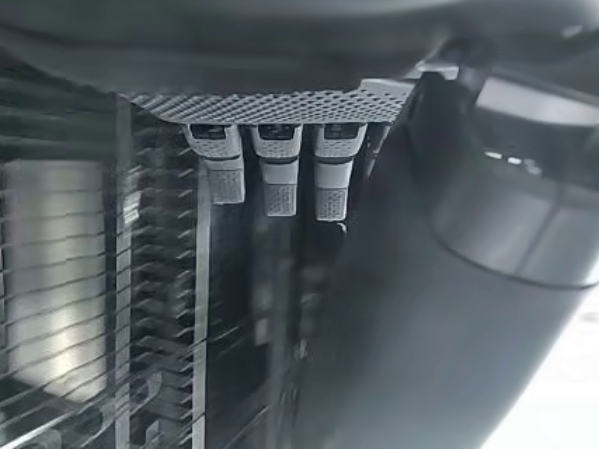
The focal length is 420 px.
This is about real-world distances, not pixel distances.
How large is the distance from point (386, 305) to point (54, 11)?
2.37 inches

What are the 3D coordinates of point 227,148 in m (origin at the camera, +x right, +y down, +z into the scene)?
(-0.025, -0.027, 0.146)

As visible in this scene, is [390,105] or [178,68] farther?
[390,105]

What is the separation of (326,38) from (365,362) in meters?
0.05

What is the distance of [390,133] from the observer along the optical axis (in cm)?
6.8

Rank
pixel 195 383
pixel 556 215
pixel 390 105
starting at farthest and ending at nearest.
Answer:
pixel 195 383 → pixel 390 105 → pixel 556 215

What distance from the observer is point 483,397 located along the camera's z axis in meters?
0.07

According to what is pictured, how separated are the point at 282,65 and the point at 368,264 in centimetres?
3.3

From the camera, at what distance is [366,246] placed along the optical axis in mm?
69

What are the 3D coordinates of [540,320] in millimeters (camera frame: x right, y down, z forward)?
(34, 14, 60)

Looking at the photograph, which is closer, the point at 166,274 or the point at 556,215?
the point at 556,215

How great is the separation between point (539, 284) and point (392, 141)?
29mm

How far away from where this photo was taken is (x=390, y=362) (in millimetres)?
70

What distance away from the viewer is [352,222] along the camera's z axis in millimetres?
74

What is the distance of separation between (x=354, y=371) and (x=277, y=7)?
0.192 ft

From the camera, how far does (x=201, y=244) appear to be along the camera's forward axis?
42.7 cm

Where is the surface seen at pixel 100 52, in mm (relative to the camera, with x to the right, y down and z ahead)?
(-26, -22, 54)

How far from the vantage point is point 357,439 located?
81 mm

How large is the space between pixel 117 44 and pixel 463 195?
1.91 inches

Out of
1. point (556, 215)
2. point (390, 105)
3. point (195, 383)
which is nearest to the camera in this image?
point (556, 215)

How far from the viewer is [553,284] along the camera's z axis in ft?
0.18

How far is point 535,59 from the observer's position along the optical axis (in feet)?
0.17
